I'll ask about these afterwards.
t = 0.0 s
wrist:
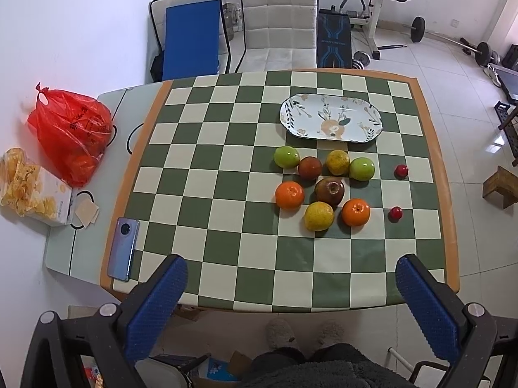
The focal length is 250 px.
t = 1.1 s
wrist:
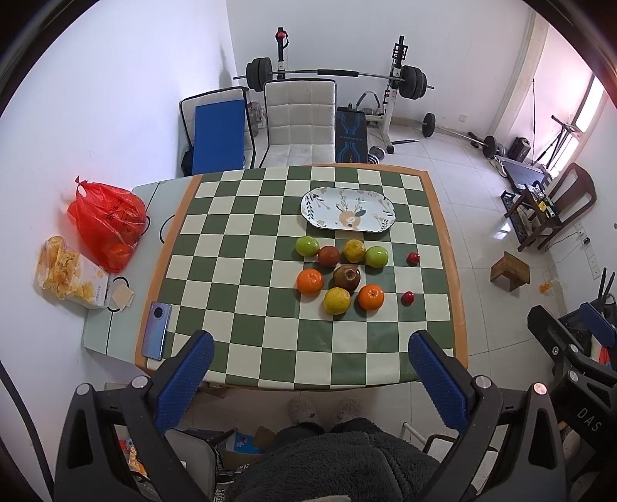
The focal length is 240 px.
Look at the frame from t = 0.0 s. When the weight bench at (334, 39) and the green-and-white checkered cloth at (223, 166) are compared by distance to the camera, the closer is the green-and-white checkered cloth.
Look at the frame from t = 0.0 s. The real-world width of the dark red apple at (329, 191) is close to 6.3 centimetres.
